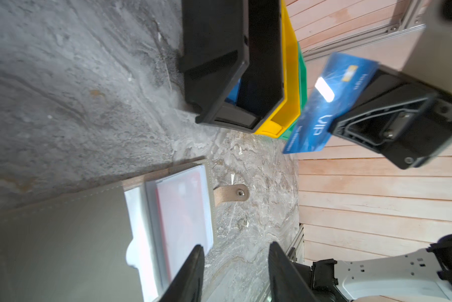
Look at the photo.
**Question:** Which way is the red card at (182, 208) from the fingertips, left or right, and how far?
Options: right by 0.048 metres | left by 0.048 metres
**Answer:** left by 0.048 metres

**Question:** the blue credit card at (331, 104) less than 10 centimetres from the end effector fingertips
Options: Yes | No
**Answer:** No

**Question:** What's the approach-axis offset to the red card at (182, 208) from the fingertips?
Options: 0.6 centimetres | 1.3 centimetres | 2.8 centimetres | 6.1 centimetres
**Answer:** 6.1 centimetres

